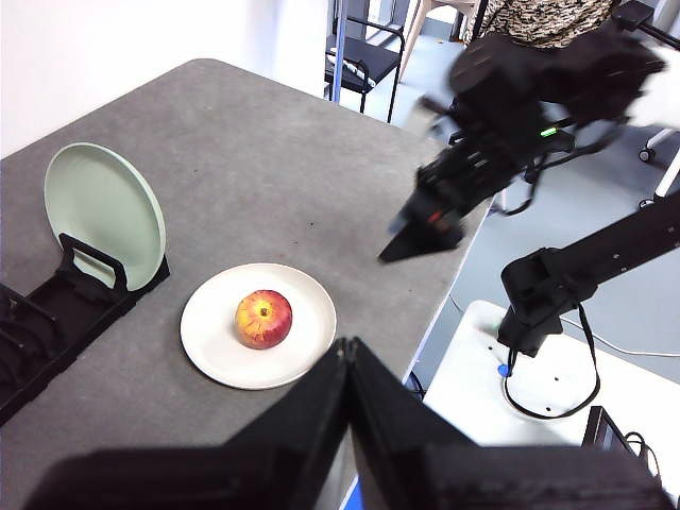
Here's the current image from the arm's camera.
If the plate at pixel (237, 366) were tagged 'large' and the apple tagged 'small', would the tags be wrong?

no

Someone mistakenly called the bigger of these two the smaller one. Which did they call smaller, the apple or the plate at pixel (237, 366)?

the plate

